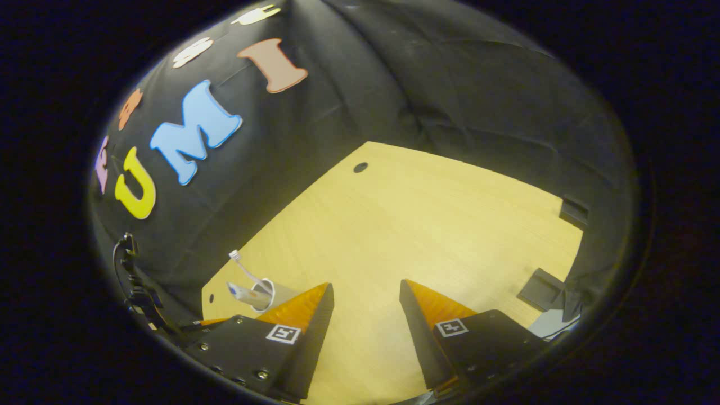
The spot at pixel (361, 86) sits 54.9 cm from the camera.
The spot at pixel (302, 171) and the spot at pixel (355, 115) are 33.1 cm apart.
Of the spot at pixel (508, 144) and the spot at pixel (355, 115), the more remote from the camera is the spot at pixel (355, 115).
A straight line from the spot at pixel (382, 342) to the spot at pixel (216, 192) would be 65.9 cm long.
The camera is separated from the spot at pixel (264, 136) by 49.6 cm.
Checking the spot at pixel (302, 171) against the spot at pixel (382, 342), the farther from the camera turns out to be the spot at pixel (302, 171).
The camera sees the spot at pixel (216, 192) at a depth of 47.4 cm.
